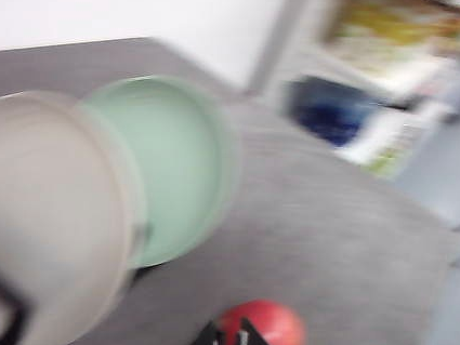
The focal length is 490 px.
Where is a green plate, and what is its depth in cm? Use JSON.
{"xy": [178, 137], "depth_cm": 54.7}
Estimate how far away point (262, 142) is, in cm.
91.8
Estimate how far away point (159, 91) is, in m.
0.537
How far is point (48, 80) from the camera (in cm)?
83.6
